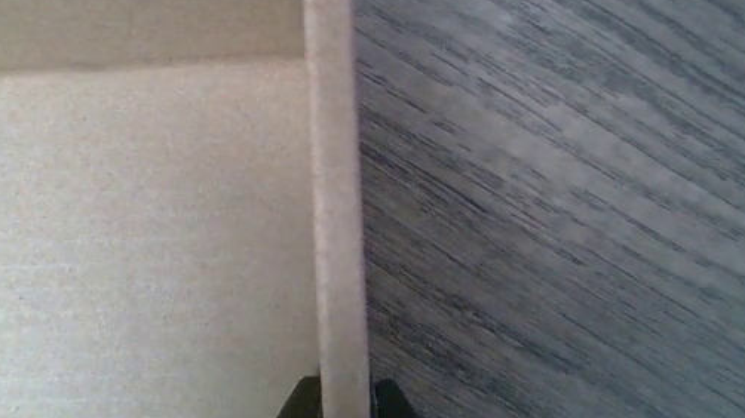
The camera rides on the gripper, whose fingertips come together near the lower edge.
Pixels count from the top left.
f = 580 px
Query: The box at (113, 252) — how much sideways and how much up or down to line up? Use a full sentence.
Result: To center the box at (113, 252) on the tool axis, the gripper moves 4.0 cm to the left and 2.2 cm up.
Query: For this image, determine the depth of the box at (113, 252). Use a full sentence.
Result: The range from the camera to the box at (113, 252) is 9.9 cm.
